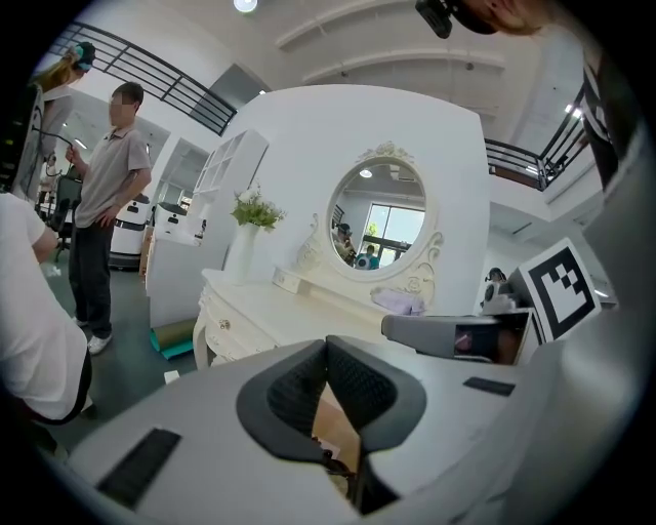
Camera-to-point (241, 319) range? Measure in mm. 386 millimetres.
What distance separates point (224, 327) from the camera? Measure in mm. 415 millimetres.
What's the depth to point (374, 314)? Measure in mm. 549 millimetres.
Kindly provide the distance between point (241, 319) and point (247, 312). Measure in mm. 46 millimetres.
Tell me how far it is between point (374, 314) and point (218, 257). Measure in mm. 1303 millimetres.
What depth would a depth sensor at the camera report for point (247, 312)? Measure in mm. 369 millimetres.
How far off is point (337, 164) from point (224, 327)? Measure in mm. 960 millimetres.
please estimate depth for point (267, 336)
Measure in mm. 340 millimetres.
